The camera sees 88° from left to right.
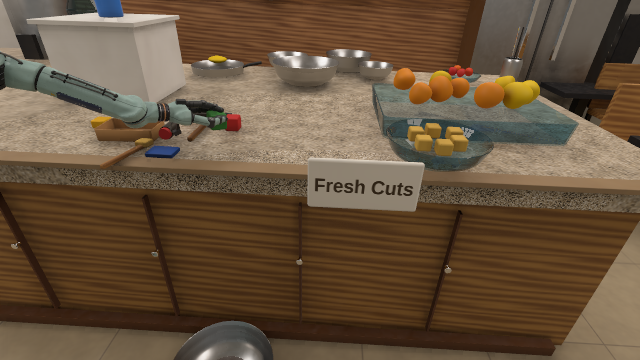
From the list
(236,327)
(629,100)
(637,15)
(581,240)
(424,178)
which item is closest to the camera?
(424,178)

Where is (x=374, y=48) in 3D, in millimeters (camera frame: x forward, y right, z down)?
(3944, 648, -1564)

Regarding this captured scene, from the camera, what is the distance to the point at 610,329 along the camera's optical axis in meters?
1.714

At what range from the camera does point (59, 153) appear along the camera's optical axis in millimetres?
1174

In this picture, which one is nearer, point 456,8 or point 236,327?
point 236,327

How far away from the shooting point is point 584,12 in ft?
10.723

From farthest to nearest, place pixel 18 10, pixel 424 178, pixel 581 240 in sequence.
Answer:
pixel 18 10
pixel 581 240
pixel 424 178

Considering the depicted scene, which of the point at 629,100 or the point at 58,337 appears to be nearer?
the point at 58,337

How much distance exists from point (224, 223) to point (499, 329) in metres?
1.384

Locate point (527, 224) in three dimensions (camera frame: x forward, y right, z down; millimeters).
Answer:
(1283, 803, 172)

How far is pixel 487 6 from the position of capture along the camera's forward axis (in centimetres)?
328.6

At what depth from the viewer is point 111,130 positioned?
1272 millimetres

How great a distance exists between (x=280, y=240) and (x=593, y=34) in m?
3.936

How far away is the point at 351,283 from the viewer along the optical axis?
1.491 meters

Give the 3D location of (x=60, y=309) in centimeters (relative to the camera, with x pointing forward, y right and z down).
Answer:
(166.6, -130.4, 65.1)

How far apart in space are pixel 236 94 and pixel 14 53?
7.310ft

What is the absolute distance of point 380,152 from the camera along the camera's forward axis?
1.271 m

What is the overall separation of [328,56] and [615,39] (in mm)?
3142

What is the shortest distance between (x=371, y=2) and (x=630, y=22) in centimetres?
255.0

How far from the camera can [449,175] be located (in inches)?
43.47

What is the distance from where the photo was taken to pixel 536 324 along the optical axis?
1.562m

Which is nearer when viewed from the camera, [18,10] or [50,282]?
[50,282]

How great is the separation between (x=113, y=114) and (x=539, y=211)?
1.510 metres
